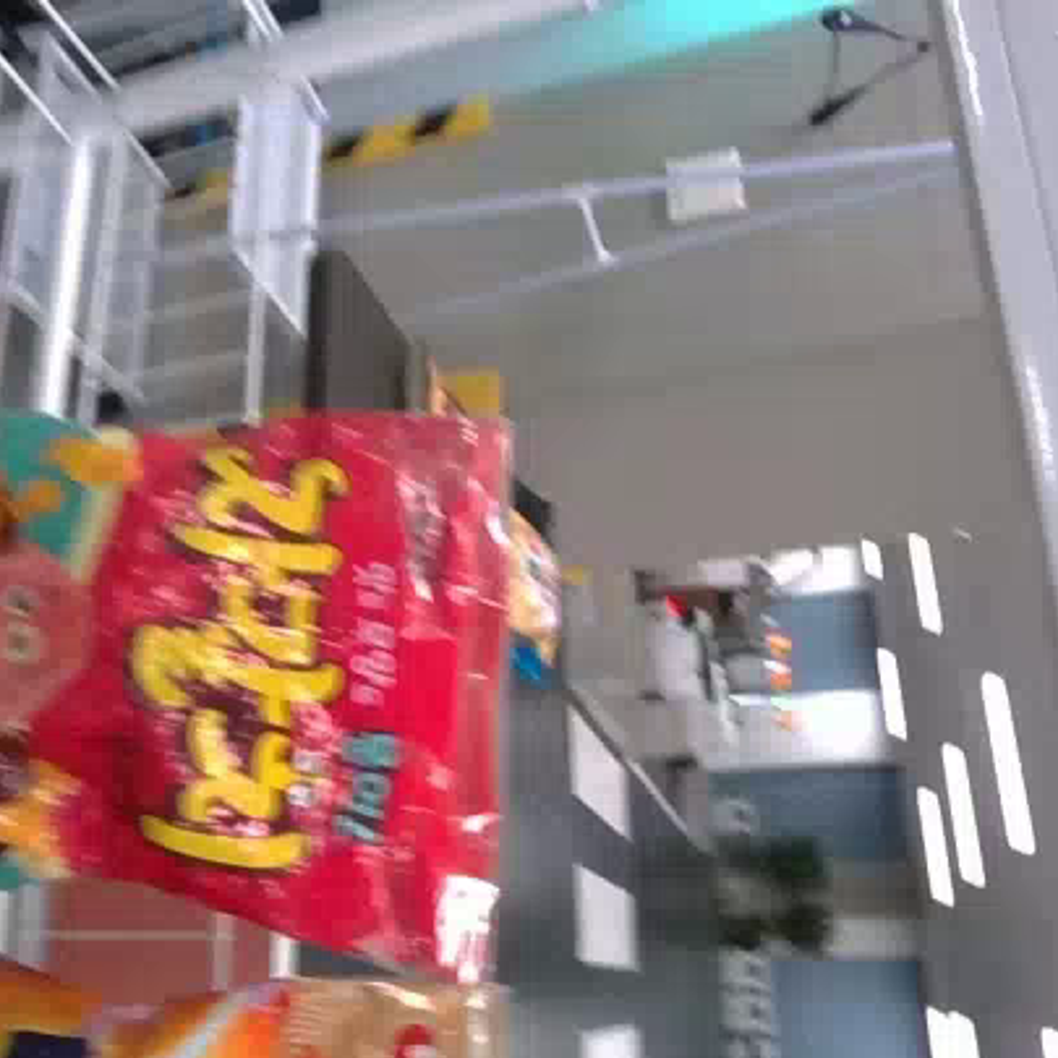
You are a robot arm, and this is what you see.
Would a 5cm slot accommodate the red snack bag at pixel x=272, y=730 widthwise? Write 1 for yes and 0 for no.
0

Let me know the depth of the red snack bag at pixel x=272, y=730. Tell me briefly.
The distance between the lens and the red snack bag at pixel x=272, y=730 is 28.1cm.

